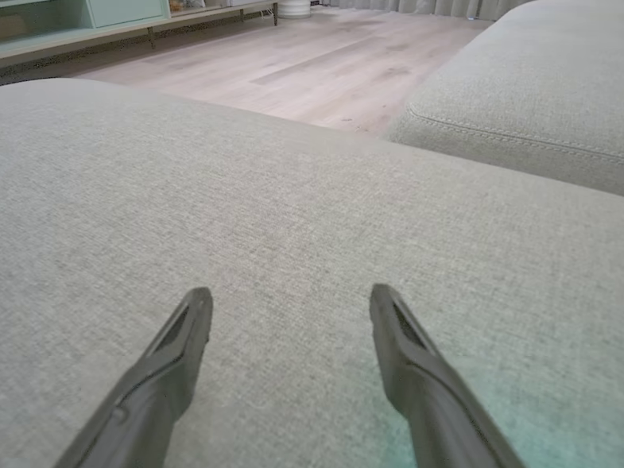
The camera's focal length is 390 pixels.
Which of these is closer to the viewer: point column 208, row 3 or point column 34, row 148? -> Point column 34, row 148.
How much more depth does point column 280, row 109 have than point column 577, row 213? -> 1.256 m.
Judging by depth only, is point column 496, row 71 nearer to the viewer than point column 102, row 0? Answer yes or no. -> Yes.
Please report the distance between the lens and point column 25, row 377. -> 0.105 m.
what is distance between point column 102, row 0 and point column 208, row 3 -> 0.836 m.
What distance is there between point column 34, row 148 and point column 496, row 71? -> 0.492 m.
